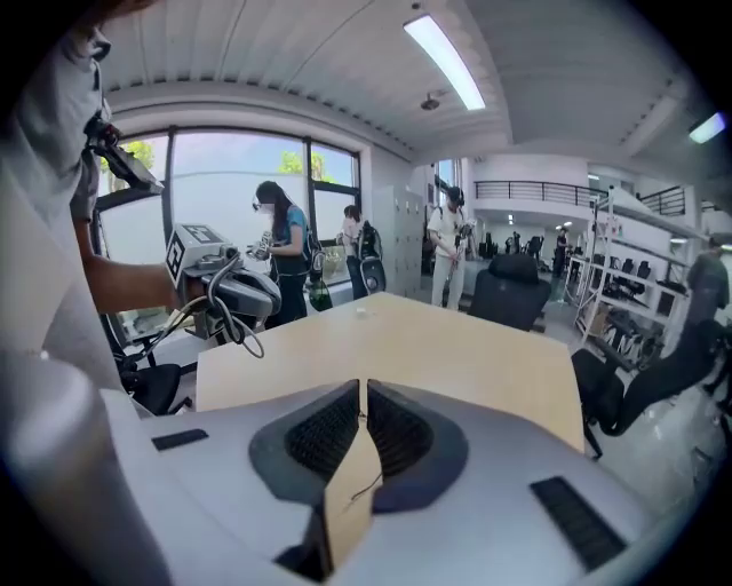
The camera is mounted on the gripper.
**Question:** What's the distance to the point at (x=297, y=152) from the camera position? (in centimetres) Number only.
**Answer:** 185.4

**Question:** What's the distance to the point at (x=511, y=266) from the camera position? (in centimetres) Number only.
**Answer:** 93.7

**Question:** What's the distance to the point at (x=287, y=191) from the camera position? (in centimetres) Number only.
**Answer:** 195.1

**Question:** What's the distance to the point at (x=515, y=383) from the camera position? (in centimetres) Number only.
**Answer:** 35.1

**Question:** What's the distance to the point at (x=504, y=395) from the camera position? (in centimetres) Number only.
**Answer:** 32.8

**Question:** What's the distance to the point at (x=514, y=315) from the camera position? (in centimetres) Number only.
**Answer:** 89.5

